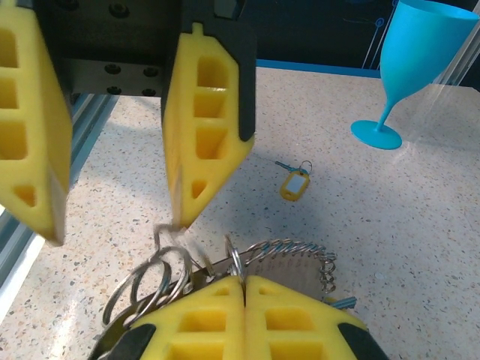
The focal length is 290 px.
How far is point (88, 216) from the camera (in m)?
0.262
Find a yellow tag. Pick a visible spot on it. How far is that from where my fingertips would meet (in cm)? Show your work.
Where the fingertips would meet: pixel (245, 292), depth ≈ 9.3 cm
Yellow tag: pixel (295, 184), depth ≈ 32.4 cm
Ahead = object depth − fingertip depth = 32.4 − 9.3 = 23.1 cm
Right of the fingertips ≈ 5.9 cm
Down from the fingertips ≈ -3.3 cm
Distance = √(ahead² + right² + down²) = √(23.1² + 5.9² + (-3.3)²) = 24.1 cm
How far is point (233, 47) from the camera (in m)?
0.097
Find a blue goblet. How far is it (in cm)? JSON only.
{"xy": [427, 31], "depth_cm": 30.2}
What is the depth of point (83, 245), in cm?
23.9
